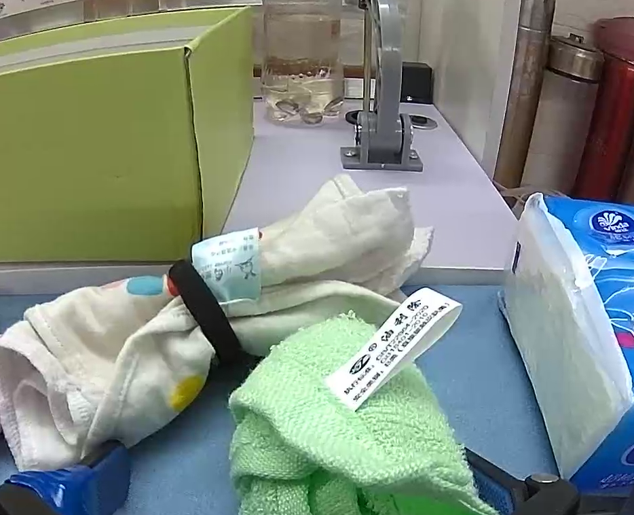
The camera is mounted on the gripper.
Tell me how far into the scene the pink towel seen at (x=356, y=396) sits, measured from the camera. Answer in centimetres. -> No pink towel in view, so I can't say.
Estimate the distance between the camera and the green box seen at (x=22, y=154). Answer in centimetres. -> The depth is 17 cm.
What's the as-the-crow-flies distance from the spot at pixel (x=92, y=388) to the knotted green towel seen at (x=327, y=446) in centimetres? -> Close to 7 cm.
